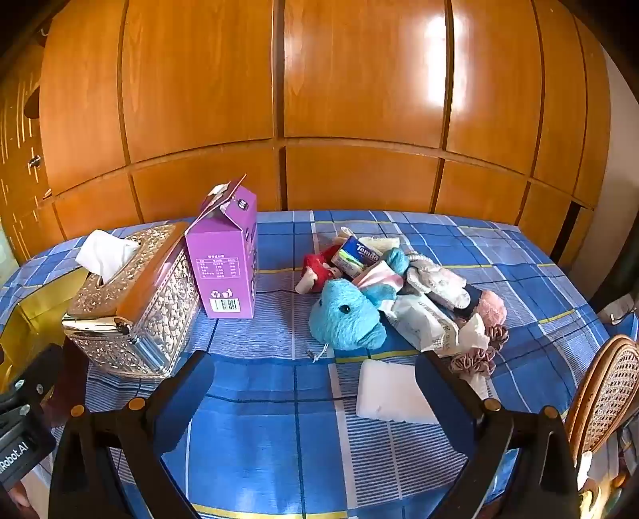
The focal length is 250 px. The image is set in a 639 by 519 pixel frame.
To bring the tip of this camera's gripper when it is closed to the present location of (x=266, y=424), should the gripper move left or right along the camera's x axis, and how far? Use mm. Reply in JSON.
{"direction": "left", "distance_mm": 42}

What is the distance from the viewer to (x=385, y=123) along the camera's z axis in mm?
440

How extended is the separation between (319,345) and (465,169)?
58.1 centimetres

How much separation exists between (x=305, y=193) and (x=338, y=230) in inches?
5.73

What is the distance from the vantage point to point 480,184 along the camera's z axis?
0.525 meters

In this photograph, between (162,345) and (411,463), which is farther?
(162,345)

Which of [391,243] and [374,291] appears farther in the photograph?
[391,243]

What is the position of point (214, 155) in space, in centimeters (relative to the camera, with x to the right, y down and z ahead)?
(-21.8, -27.1, 45.9)

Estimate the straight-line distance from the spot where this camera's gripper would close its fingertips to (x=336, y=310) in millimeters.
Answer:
100

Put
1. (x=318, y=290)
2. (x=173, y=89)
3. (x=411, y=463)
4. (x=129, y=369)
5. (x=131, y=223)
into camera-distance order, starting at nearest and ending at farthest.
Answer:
1. (x=411, y=463)
2. (x=129, y=369)
3. (x=318, y=290)
4. (x=173, y=89)
5. (x=131, y=223)

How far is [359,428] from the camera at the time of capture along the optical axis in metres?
0.177

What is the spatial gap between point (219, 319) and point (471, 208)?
67.6 centimetres

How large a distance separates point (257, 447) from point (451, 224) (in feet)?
1.888

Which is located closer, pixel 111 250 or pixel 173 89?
pixel 111 250

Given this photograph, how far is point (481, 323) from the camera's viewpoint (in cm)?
19.5

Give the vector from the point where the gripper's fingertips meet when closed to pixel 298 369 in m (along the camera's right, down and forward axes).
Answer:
(-0.016, 0.054, 0.100)

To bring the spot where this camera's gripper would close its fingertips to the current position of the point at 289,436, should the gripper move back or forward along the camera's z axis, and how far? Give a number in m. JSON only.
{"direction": "forward", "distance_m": 0.043}

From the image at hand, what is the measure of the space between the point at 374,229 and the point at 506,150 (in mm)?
500

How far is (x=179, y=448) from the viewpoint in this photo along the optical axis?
149 millimetres

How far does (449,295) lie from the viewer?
0.259 metres

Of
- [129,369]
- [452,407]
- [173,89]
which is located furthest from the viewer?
[173,89]

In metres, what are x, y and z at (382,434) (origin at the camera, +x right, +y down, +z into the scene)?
(0.058, 0.132, 0.170)

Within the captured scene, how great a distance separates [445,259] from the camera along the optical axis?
0.392 m

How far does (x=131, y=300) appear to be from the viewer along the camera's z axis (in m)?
0.156

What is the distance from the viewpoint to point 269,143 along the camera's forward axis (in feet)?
1.504

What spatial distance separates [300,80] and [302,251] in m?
0.357

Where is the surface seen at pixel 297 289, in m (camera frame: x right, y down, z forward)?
(-0.020, 0.014, 0.304)
